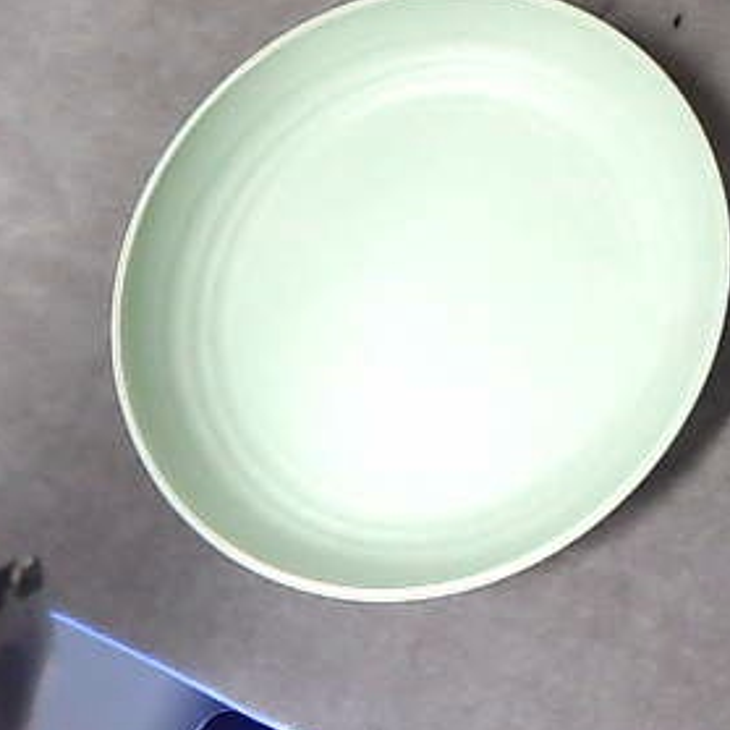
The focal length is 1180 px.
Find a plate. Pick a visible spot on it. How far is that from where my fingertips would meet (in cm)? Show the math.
Where the fingertips would meet: at (467, 590), depth ≈ 13.4 cm
Plate: at (427, 262), depth ≈ 38.0 cm
Forward = object depth − fingertip depth = 38.0 − 13.4 = 24.6 cm
Right of the fingertips ≈ -1.3 cm
Down from the fingertips ≈ -5.8 cm
Distance = √(forward² + right² + down²) = √(24.6² + (-1.3)² + (-5.8)²) = 25.3 cm
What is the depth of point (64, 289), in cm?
42.2
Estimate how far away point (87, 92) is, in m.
0.444
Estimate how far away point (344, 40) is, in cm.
39.3
